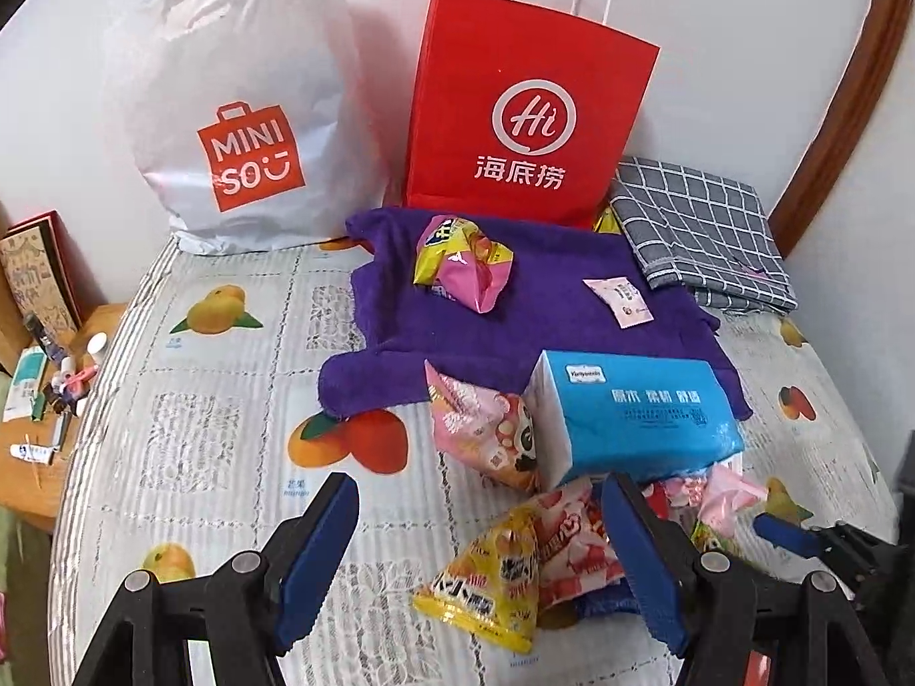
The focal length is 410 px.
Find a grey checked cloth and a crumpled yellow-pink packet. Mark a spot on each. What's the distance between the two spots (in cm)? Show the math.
Grey checked cloth: at (695, 230), depth ≈ 48.6 cm
Crumpled yellow-pink packet: at (461, 263), depth ≈ 33.4 cm
Offset across the image ≈ 32.9 cm
Depth offset = 48.6 - 33.4 = 15.2 cm
Straight-line distance = √(offset across the image² + depth offset²) = √(32.9² + 15.2²) = 36.2 cm
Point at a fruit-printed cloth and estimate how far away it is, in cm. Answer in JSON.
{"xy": [221, 417], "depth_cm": 25.4}
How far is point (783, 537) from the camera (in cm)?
20.4
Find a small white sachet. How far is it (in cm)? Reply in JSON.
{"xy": [618, 300], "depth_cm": 40.3}
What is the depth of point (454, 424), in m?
0.241
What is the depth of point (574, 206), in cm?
43.8
